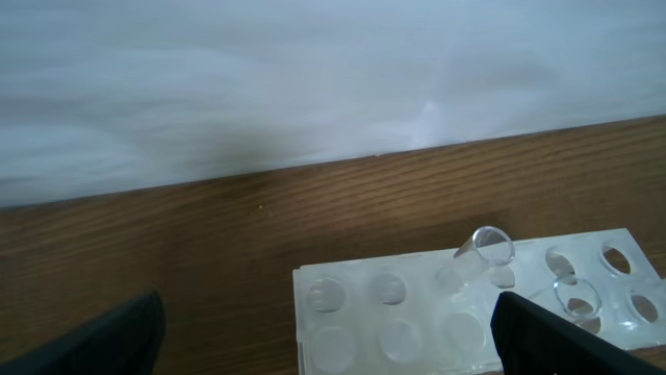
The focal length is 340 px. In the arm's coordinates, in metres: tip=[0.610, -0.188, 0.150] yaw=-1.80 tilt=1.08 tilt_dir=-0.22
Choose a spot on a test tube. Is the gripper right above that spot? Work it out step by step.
Test tube: at (470, 256)
Where the gripper would land: (328, 354)
Offset right in the image ≈ 0.069 m
Offset up in the image ≈ 0.044 m
Image right, in the arm's axes = (cos(yaw), sin(yaw)) = (cos(-1.80), sin(-1.80)) = (-0.227, -0.974)
Image up, in the arm's axes = (-sin(yaw), cos(yaw)) = (0.974, -0.227)
Move = offset right × image right + offset up × image up = 0.069 × (-0.227, -0.974) + 0.044 × (0.974, -0.227) = (0.027, -0.077) m
Target = tip + move = (0.610, -0.188) + (0.027, -0.077) = (0.637, -0.265) m
Distance to move = √(0.027² + (-0.077)²) = 0.082 m
Lined up (within 0.02 m)? 0.082 ≥ 0.02, so no
